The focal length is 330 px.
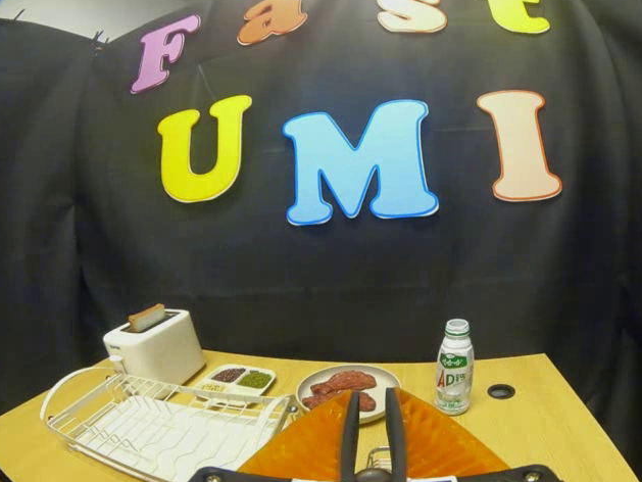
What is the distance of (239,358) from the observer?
79.9 cm

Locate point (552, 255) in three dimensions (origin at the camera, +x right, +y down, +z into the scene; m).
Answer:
(0.508, 0.031, 0.612)

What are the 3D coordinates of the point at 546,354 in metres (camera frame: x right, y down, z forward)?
(0.532, 0.313, 0.624)

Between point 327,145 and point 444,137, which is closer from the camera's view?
point 444,137

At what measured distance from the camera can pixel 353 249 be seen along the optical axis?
745 mm

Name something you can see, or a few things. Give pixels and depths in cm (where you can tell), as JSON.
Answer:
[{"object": "white wire dish rack", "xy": [162, 425]}, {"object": "worktop", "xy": [550, 450], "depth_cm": 30.2}]

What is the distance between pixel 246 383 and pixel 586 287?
0.808m

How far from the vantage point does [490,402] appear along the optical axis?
48.1 cm

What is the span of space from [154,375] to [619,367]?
1096 mm

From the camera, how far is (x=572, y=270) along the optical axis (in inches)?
23.58

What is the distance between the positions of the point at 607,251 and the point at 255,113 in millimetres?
948

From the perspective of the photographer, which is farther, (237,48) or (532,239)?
(237,48)

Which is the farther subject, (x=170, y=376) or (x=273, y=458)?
(x=170, y=376)

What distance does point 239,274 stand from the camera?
0.829m

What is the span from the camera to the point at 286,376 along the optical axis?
68.5 centimetres

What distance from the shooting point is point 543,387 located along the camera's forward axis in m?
0.482

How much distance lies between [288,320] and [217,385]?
0.853 feet

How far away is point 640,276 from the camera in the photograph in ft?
1.636
